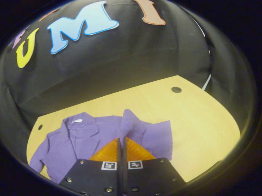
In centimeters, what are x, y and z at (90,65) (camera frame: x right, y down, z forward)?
(-18.5, -17.6, 35.7)

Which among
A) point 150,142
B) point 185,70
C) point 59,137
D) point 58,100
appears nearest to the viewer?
point 150,142

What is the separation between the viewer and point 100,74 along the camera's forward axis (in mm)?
401

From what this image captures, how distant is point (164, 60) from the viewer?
448 mm

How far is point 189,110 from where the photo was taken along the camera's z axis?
0.286m

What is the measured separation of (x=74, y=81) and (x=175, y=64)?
1.988ft

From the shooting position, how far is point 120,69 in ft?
1.362

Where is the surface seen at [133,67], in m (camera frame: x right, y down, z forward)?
(0.015, -0.180, 0.425)

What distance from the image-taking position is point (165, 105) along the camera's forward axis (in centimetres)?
34.0

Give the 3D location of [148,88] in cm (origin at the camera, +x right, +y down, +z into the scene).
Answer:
(9.7, -5.8, 46.7)

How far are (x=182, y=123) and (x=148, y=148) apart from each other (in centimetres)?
15.8

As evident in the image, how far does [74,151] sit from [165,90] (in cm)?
49.3

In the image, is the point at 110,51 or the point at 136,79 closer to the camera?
the point at 110,51

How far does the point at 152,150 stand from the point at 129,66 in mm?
409

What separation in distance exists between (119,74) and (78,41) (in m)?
0.283

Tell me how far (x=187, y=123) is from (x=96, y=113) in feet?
1.234

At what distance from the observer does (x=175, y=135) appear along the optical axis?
0.224 m

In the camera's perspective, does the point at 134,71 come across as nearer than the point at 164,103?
No

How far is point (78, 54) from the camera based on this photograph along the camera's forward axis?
30.2cm

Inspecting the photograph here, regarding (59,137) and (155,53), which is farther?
(155,53)

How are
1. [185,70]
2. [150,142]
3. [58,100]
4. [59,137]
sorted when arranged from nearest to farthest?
[150,142] < [59,137] < [58,100] < [185,70]

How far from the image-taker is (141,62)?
1.380ft

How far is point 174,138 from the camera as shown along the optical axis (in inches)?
8.42
